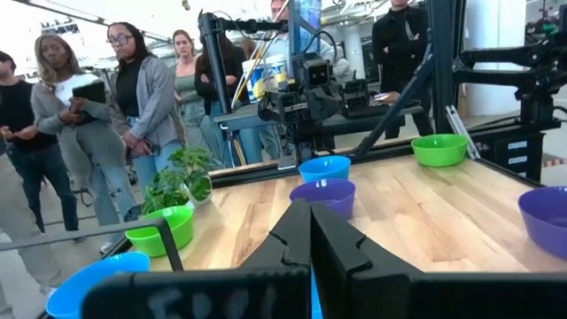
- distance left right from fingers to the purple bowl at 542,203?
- 0.340 meters right.
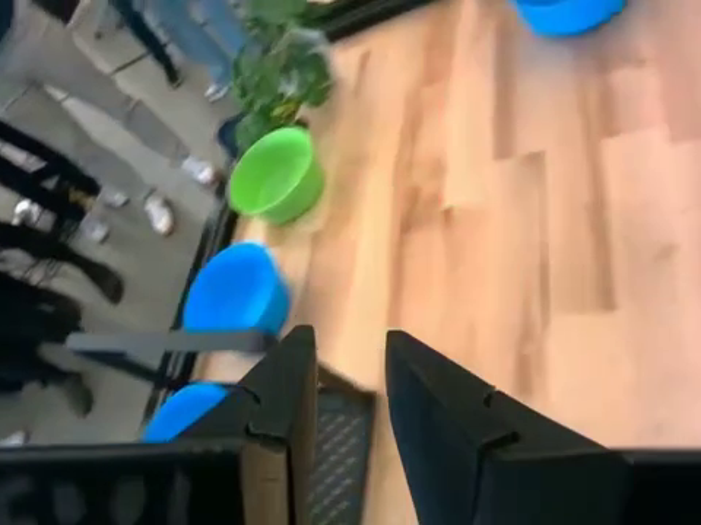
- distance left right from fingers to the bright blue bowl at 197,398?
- 0.119 meters left.
